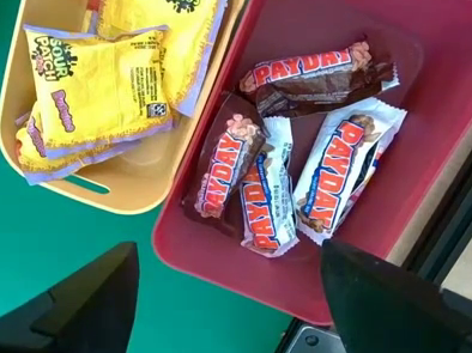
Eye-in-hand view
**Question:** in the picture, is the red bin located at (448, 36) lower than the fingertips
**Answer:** no

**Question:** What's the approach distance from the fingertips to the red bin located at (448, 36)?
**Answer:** approximately 5.4in

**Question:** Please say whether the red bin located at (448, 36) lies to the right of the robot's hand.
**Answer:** yes

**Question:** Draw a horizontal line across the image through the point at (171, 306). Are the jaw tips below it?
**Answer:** no

